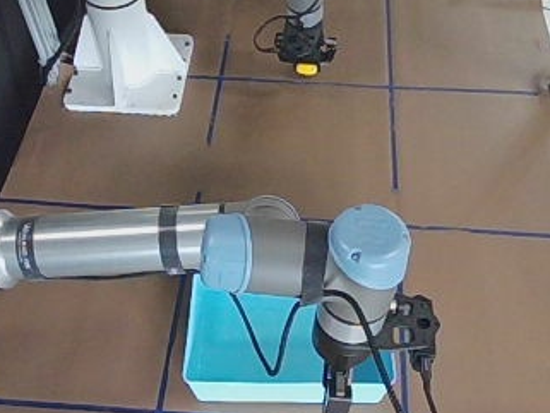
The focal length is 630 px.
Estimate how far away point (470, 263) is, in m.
1.19
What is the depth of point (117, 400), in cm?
103.5
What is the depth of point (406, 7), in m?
1.64
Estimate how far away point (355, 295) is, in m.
0.59
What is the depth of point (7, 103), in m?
1.50
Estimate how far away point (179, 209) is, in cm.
72.7
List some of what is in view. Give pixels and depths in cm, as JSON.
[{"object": "turquoise plastic bin", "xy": [240, 348], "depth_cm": 107.3}]
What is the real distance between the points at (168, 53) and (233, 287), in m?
0.98
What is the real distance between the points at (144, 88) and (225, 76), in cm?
19.0
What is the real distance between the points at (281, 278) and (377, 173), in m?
0.77
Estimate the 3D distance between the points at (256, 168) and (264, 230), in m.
0.74
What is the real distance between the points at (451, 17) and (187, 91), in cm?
71.2
